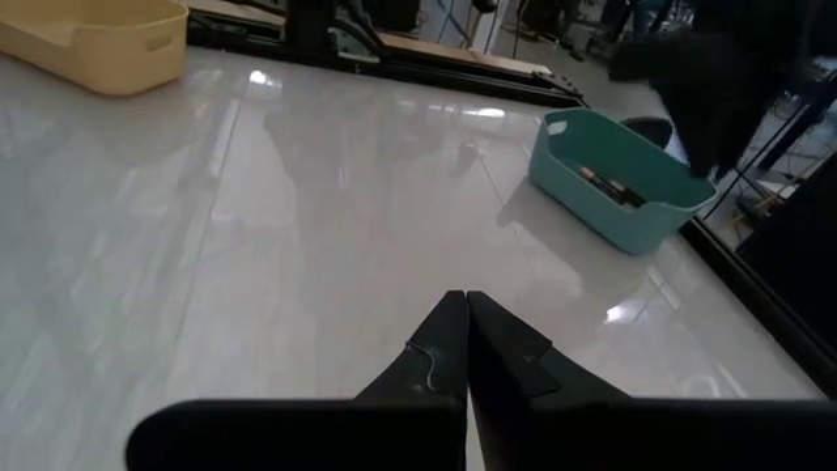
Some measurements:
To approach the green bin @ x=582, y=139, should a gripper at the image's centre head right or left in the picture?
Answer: Right.
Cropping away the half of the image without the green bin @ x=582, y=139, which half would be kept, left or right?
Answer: Right.
